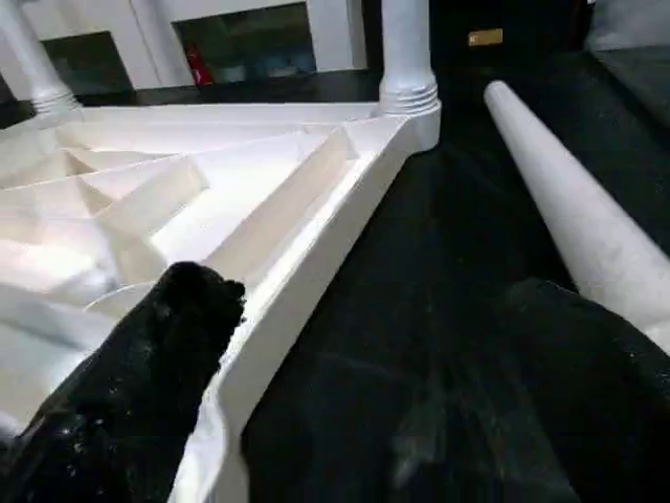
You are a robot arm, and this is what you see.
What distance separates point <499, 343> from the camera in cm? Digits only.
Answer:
21.1
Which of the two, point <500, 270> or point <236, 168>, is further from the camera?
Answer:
point <236, 168>
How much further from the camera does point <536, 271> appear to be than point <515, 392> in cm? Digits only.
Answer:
6.3
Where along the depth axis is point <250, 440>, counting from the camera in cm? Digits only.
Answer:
19.0
